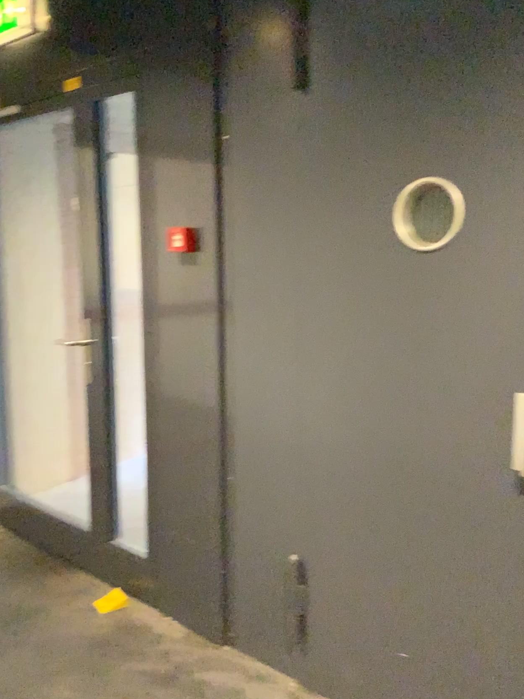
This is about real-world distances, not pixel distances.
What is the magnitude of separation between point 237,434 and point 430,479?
748mm

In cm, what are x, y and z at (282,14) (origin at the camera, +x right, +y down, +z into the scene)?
(6, -102, 205)

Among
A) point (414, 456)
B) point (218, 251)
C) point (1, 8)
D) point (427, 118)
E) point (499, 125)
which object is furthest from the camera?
point (1, 8)

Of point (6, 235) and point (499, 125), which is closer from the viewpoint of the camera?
point (499, 125)

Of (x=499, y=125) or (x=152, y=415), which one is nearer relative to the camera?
(x=499, y=125)

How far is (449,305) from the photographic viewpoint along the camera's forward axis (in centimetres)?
178

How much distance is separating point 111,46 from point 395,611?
223 centimetres

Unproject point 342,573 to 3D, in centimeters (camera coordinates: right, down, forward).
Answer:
(25, 71, 212)

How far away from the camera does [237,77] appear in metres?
2.19

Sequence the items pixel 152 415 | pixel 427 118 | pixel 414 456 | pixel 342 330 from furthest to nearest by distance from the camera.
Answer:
1. pixel 152 415
2. pixel 342 330
3. pixel 414 456
4. pixel 427 118

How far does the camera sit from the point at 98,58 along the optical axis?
262 centimetres

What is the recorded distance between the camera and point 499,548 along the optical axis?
69.2 inches

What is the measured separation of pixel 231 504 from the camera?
2432 millimetres

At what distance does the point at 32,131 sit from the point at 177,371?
206 cm

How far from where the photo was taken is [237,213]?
225 centimetres

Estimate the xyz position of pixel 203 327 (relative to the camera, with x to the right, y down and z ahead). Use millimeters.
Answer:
(-213, -80, 2437)

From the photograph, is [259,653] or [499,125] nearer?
[499,125]

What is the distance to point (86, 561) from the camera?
3.07m

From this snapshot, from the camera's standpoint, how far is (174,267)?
2.43 metres

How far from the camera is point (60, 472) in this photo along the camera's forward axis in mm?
4001

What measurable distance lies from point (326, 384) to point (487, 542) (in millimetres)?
645

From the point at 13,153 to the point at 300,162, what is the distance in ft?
7.64

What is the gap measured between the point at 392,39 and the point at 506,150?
0.46 metres
